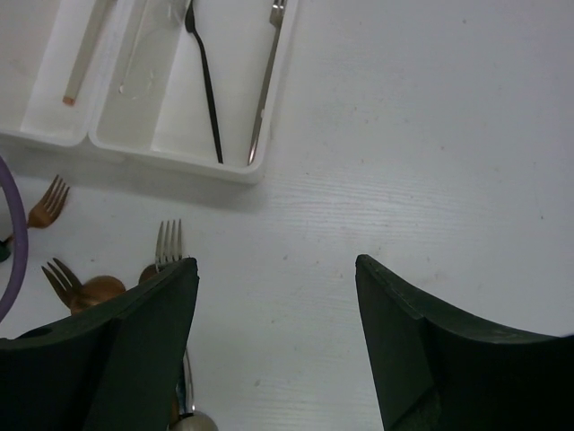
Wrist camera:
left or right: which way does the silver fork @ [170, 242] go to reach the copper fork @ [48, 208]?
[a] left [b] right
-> a
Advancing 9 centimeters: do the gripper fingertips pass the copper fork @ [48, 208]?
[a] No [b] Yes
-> a
